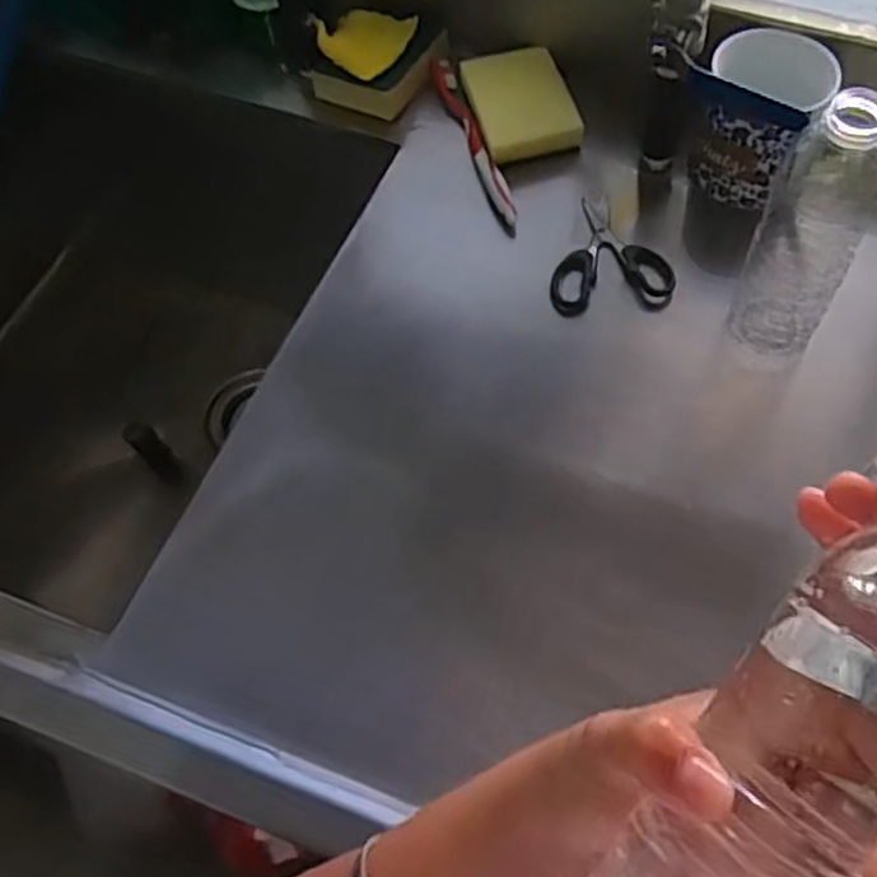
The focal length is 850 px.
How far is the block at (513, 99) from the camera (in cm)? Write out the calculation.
Edge pixels: (503, 52), (546, 156)
Physical size across the view ≈ 9.3 cm
Size in pixels = sqrt((546 - 503)^2 + (156 - 52)^2) = 113 px
Distance from the camera = focal length * physical size / size in pixels = 850 * 9.3 / 113 = 70.0 cm
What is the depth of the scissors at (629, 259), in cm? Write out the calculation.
Edge pixels: (550, 279), (676, 279)
Physical size across the view ≈ 9.6 cm
Size in pixels = 676 - 550 = 126 px
Distance from the camera = focal length * physical size / size in pixels = 850 * 9.6 / 126 = 64.8 cm
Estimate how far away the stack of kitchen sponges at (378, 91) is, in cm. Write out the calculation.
Edge pixels: (315, 98), (448, 48)
Physical size across the view ≈ 12.1 cm
Size in pixels = sqrt((448 - 315)^2 + (98 - 48)^2) = 142 px
Distance from the camera = focal length * physical size / size in pixels = 850 * 12.1 / 142 = 72.4 cm
